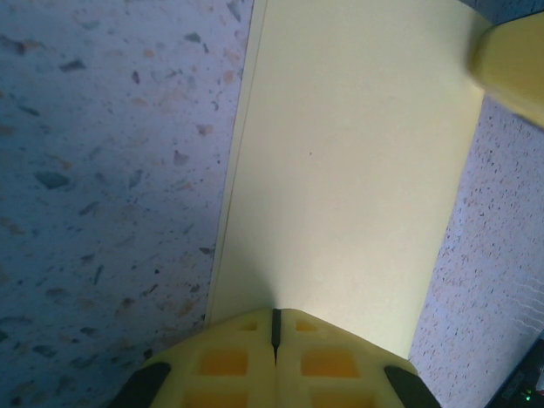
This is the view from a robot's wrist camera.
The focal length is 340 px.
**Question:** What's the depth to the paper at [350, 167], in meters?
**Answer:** 0.097 meters

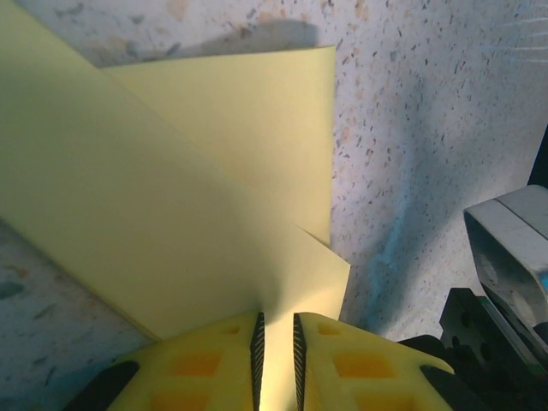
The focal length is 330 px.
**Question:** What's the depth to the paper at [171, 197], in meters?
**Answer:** 0.063 meters

